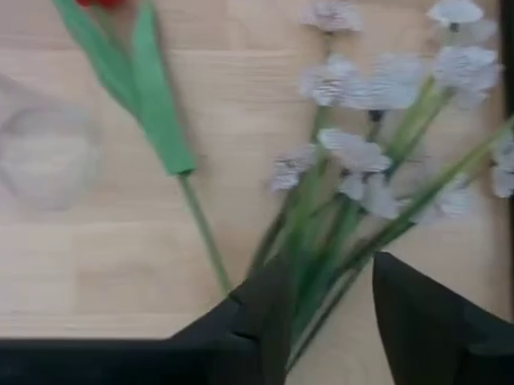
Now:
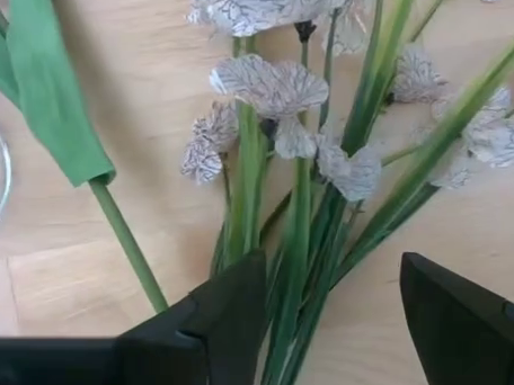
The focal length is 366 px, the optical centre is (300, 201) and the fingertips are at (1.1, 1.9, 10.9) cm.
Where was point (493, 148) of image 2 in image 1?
[451, 204]
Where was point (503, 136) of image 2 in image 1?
[457, 198]
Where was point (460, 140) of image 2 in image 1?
[433, 194]
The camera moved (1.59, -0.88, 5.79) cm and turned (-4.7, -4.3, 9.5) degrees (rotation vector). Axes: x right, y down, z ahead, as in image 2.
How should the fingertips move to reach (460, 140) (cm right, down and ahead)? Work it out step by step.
Match in image 1: (433, 194)
Lens distortion: small
Without the rotation = (433, 194) rotated by (4.7, 4.3, -9.5) degrees = (460, 138)
Disparity in y = 138 - 140 = -2 px, too small to triangulate
Depth by eye: about 12.7 cm
Right of the camera = (x - centre x) * depth / focal length = (460 - 300) * 12.7 / 366 = 5.6 cm
Down from the camera = (y - centre y) * depth / focal length = (140 - 201) * 12.7 / 366 = -2.1 cm
From the fingertips = (right, down, depth) - fingertips = (5.6, -2.1, 12.7) - (1.1, 1.9, 10.9) = (4.5, -4.0, 1.8) cm
Would closing now pinch that exact spot? no
